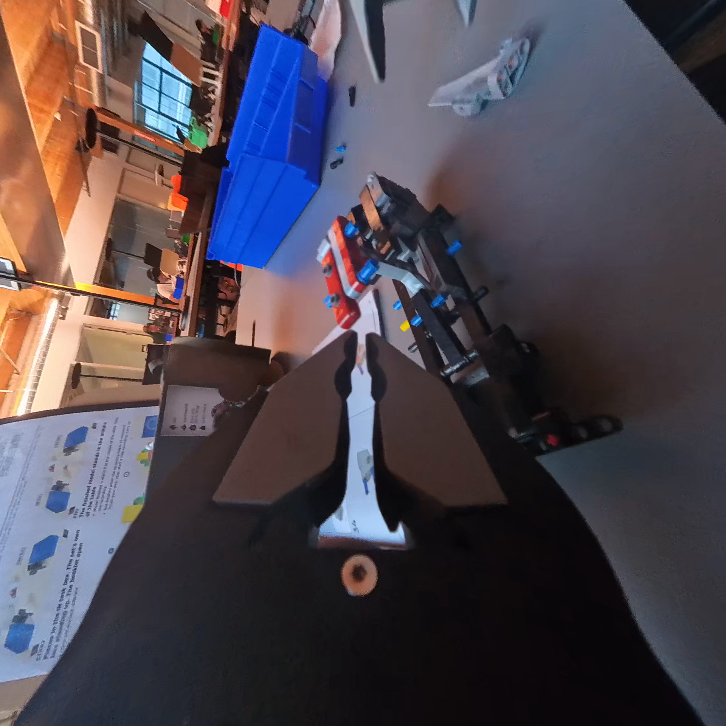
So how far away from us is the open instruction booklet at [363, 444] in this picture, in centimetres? 24.3cm
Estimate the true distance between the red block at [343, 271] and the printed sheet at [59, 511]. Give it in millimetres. 497mm
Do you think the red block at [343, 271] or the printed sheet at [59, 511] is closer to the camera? The red block
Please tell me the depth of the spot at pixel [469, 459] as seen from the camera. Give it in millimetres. 74mm
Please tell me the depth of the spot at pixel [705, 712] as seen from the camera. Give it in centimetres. 8.9cm
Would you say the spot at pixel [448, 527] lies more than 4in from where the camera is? No
